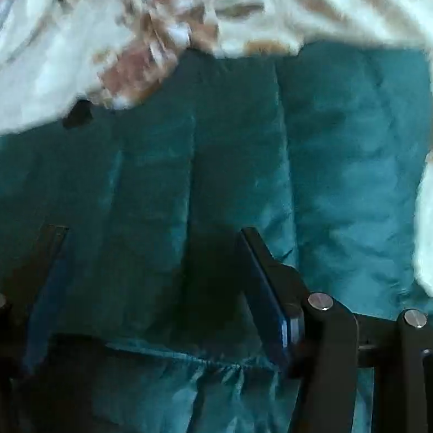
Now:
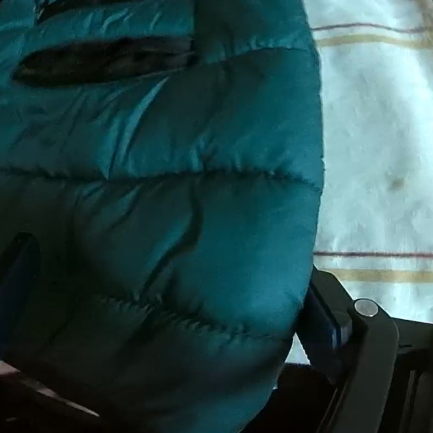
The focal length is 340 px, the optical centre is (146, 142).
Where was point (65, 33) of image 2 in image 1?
out of view
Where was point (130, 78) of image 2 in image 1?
out of view
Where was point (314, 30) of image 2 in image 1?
out of view
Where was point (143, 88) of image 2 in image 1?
out of view
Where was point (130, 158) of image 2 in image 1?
out of view
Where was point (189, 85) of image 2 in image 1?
out of view
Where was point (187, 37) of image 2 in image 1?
out of view
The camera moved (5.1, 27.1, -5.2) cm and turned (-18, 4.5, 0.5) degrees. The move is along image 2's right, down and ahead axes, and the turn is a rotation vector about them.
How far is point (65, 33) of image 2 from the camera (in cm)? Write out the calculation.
Same point in image 1: out of view, so can't triangulate
Depth by eye ≈ 17.3 cm
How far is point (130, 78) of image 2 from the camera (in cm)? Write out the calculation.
Same point in image 1: out of view, so can't triangulate
Depth by eye ≈ 13.9 cm
